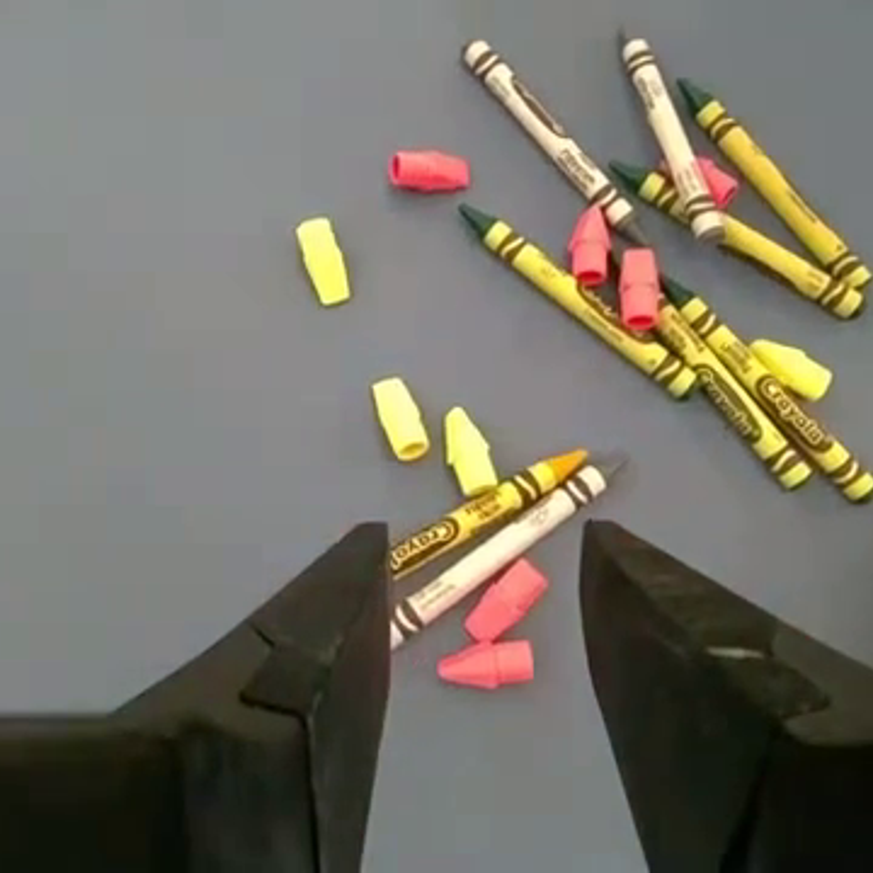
[request] If a detector's box for the white crayon at column 469, row 573 landed squarely on the long yellow crayon at column 721, row 129, is the box displaced to the left or right of where it belongs?
[reply] right
[request] Shifting the long yellow crayon at column 721, row 129 which way, right or left in the camera view, would widen the horizontal gap between it and the white crayon at column 469, row 573?
[reply] right
